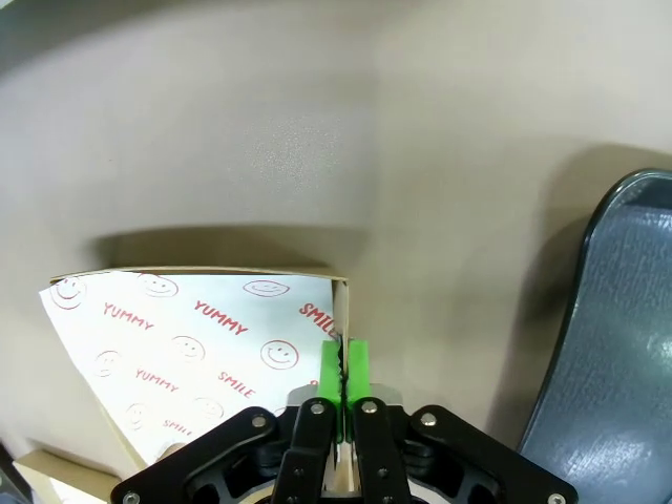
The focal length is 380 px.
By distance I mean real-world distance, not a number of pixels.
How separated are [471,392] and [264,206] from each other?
0.125 m

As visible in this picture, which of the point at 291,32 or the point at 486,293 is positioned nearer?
the point at 291,32

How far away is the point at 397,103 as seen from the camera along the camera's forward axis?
118mm

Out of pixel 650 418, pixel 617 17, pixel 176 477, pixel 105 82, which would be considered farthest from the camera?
pixel 650 418

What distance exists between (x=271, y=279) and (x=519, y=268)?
3.74 inches

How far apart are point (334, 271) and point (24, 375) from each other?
250 mm

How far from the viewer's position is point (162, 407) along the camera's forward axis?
0.576 ft

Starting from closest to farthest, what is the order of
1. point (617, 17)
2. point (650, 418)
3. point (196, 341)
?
point (617, 17) → point (196, 341) → point (650, 418)

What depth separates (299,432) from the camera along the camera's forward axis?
0.295 feet

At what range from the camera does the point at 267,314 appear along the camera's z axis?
5.74 inches

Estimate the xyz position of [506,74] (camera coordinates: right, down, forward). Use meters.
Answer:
(0.056, -0.063, 0.110)

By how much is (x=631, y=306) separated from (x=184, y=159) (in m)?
0.206

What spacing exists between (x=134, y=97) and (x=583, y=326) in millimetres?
214

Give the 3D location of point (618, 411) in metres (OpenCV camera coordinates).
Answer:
(0.165, 0.089, 0.171)

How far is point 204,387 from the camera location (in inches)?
6.66

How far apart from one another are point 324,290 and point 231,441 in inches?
2.64

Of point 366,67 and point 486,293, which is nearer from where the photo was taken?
point 366,67

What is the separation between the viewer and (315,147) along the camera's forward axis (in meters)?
0.126

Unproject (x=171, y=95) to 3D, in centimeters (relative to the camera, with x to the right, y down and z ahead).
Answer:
(-6.2, -6.1, 12.1)

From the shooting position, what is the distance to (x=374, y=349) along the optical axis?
0.159m

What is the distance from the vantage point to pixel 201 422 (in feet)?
0.595

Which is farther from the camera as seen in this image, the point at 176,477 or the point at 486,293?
the point at 486,293

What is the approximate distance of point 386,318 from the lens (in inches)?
5.98
